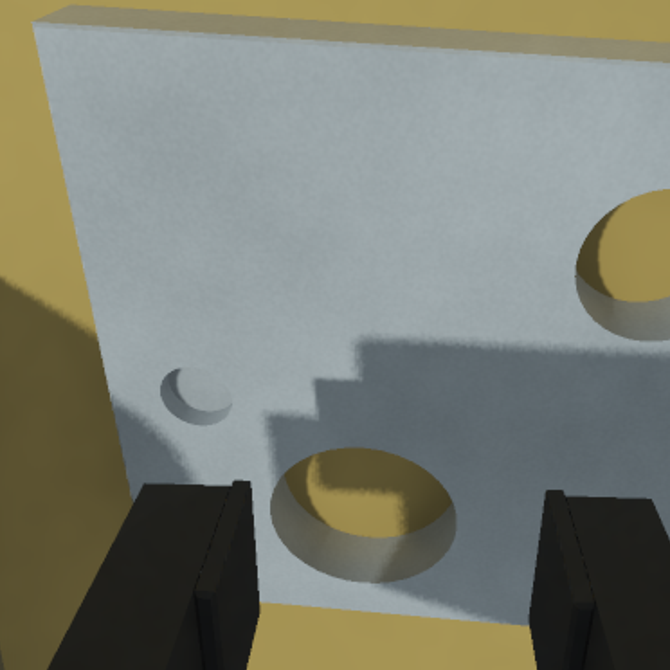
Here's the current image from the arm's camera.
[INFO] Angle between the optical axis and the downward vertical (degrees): 33
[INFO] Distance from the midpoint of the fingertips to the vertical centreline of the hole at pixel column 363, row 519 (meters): 0.03
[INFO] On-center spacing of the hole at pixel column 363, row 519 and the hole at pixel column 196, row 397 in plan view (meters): 0.04
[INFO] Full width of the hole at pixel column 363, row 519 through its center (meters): 0.03
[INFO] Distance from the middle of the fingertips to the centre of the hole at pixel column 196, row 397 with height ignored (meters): 0.04
